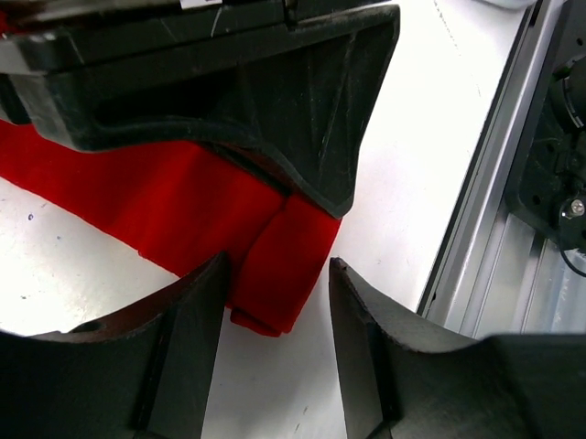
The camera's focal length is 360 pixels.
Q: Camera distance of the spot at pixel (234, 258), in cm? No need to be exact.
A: 15 centimeters.
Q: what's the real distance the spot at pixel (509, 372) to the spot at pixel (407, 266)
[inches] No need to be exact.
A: Estimated: 6 inches.
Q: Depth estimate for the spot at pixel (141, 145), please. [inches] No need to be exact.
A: Around 6 inches.
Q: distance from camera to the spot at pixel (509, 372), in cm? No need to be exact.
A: 3 centimeters or so.
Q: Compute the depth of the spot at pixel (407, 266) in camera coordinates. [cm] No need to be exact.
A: The camera is 19 centimeters from the spot at pixel (407, 266).
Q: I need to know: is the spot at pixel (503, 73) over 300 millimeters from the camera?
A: nope
